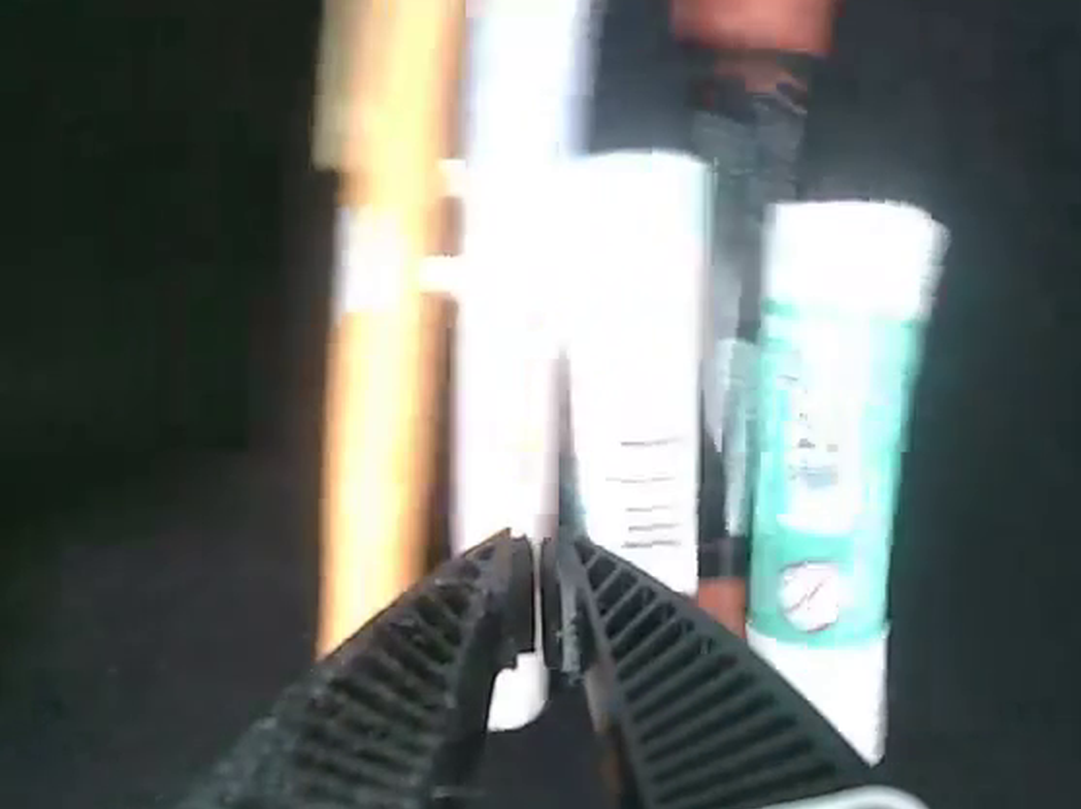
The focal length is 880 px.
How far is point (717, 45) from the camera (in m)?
0.121
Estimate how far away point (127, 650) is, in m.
0.132
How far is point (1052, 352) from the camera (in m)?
0.135
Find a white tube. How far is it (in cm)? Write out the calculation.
Pixel: (631, 286)
Opposite edges: (622, 555), (636, 154)
Apparent size = sqrt((636 - 622)^2 + (555 - 154)^2) = 401 px
Real size: about 5.3 cm
Distance from the camera = focal length * real size / apparent size = 880 * 5.3 / 401 = 11.6 cm
